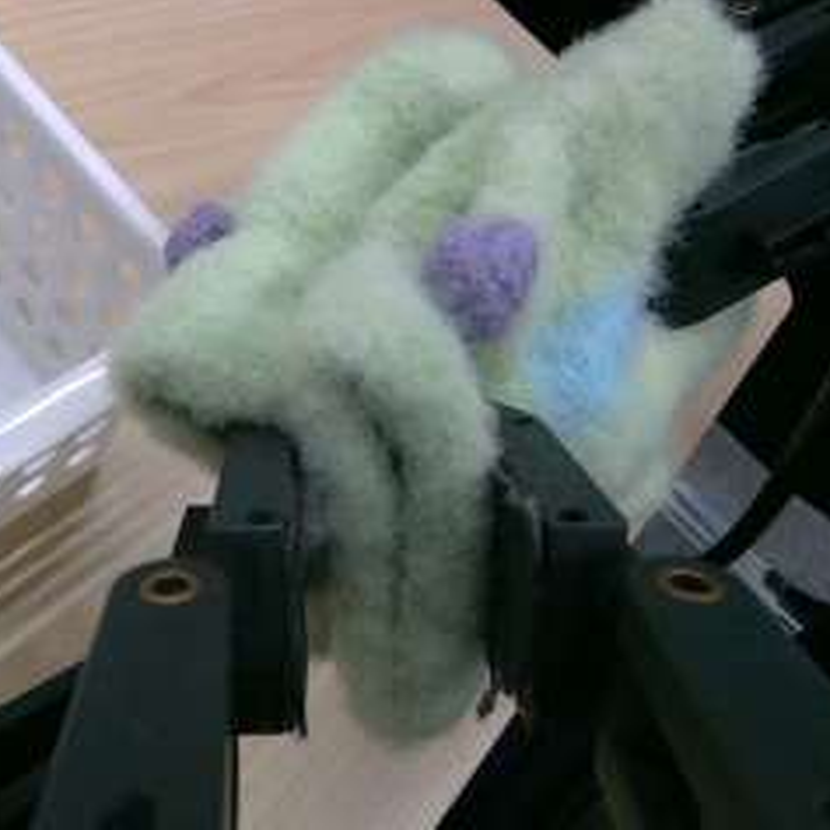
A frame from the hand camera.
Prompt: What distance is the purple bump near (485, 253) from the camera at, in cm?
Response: Roughly 8.7 cm.

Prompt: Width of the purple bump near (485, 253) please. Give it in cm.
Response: Roughly 1.2 cm.

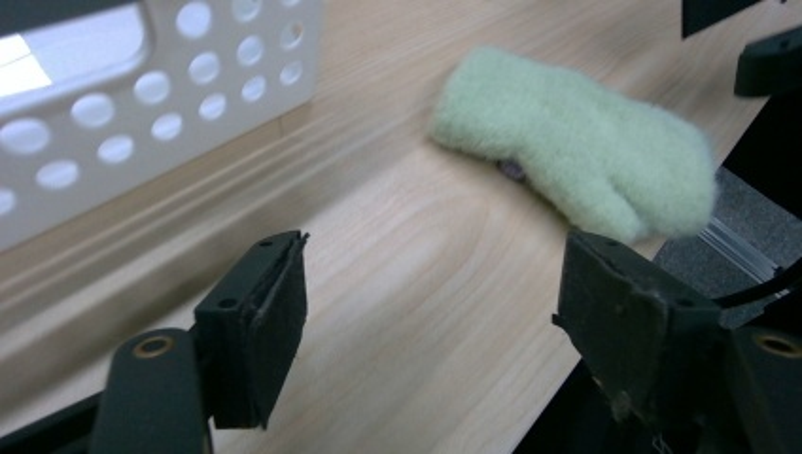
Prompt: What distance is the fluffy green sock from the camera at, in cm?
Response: Roughly 15.7 cm.

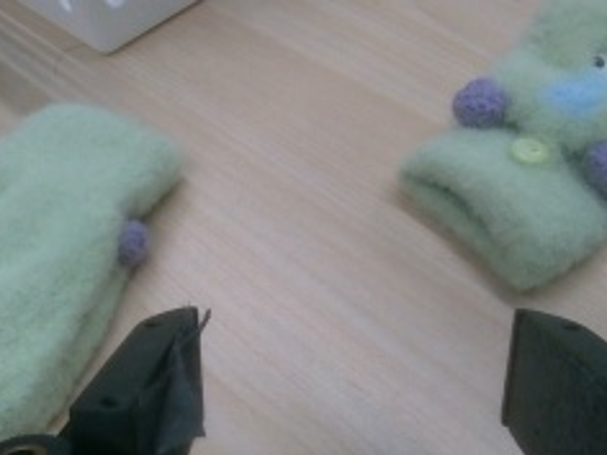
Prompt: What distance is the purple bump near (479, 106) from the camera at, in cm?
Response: Roughly 16.9 cm.

